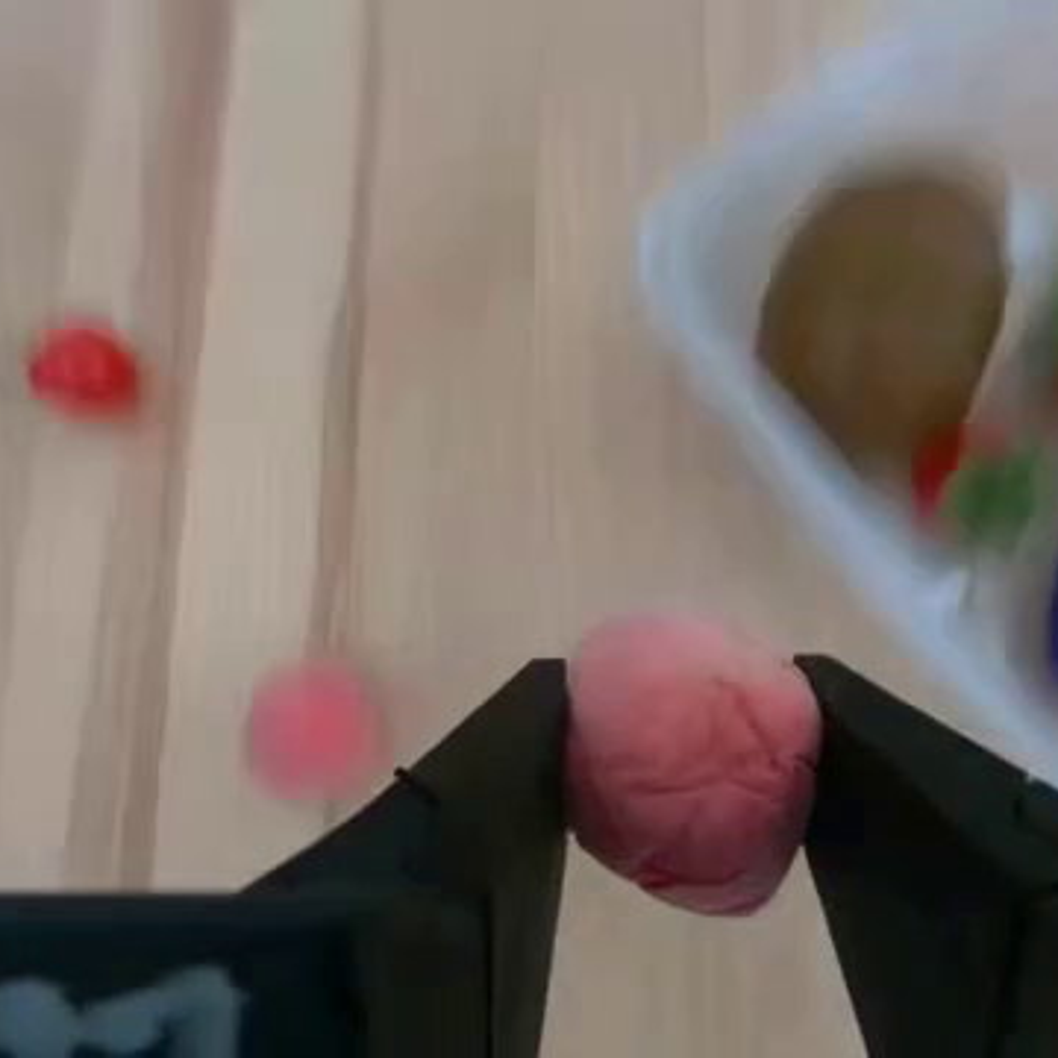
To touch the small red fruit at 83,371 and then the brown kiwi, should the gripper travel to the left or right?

right

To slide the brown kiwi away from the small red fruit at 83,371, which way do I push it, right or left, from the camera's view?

right

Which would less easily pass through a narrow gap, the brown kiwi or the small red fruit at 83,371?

the brown kiwi

